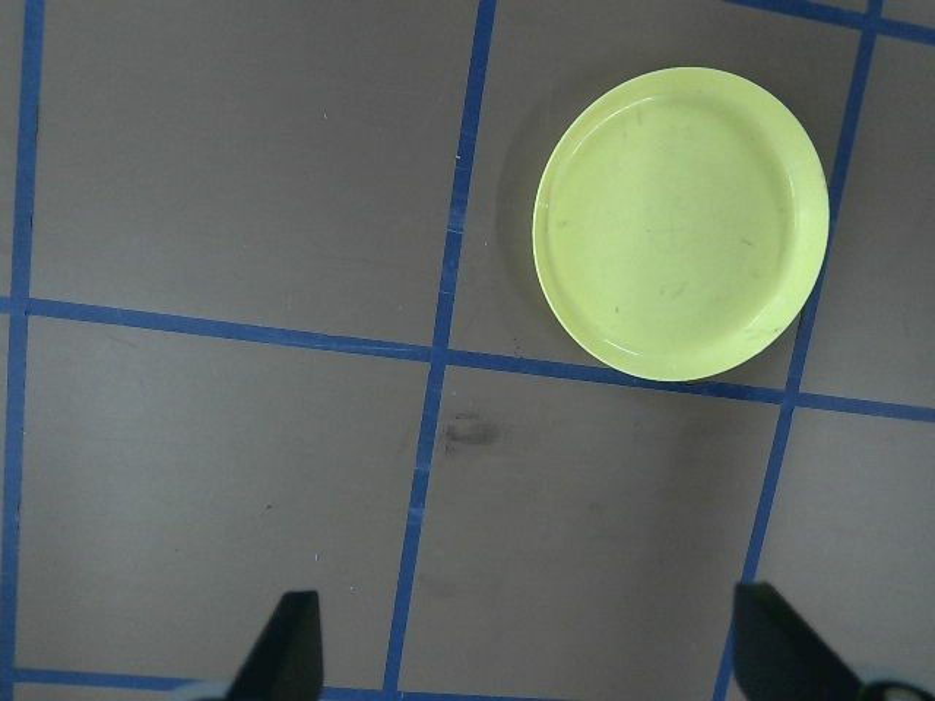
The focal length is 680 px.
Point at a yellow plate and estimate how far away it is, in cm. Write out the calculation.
Location: (680, 218)
Opposite edges: (680, 67), (680, 378)
Span in pixels = 378 - 67 = 311 px
Physical span ~ 18.5 cm
Distance = focal length * physical span / span in pixels = 680 * 18.5 / 311 = 40.5 cm
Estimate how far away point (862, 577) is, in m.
0.483
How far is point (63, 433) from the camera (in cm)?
40.3
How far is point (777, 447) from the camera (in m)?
0.457
